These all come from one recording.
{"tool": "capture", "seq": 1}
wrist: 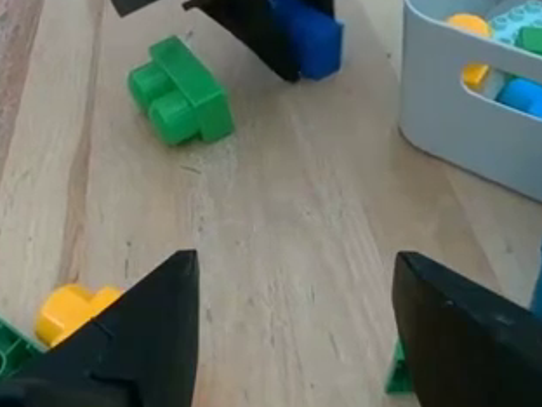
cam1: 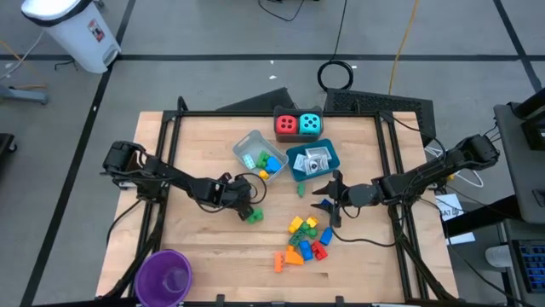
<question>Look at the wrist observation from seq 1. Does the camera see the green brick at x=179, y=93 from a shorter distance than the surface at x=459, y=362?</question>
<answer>no</answer>
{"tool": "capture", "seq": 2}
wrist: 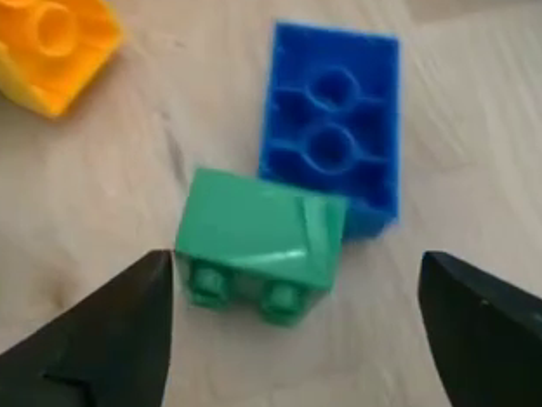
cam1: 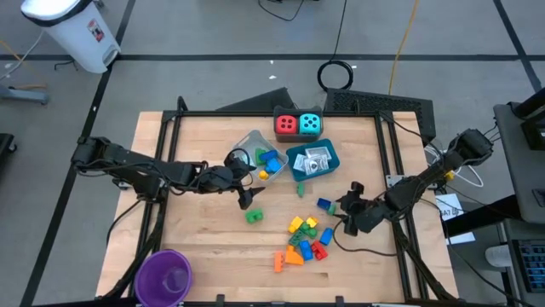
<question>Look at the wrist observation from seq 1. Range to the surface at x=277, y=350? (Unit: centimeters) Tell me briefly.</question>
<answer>Roughly 23.5 cm from the viewpoint.</answer>
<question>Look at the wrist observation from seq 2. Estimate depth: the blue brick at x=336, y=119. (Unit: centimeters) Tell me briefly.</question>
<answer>Depth: 13.8 cm.</answer>
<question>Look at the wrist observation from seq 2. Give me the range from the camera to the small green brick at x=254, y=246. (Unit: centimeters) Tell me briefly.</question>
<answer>Looks like 11.6 cm.</answer>
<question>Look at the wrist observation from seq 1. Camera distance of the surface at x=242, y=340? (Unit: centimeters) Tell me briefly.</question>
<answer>Maybe 23.9 cm.</answer>
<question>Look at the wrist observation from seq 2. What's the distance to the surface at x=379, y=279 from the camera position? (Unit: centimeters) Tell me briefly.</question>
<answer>Depth: 14.6 cm.</answer>
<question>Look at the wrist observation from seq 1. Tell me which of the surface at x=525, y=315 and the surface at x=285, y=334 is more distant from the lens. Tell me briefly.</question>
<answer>I'd go with the surface at x=285, y=334.</answer>
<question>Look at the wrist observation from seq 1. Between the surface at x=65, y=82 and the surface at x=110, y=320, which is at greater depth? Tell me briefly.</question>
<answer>The surface at x=65, y=82 is the more distant one.</answer>
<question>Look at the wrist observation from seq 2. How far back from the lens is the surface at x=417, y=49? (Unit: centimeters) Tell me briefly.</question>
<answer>About 17.0 cm.</answer>
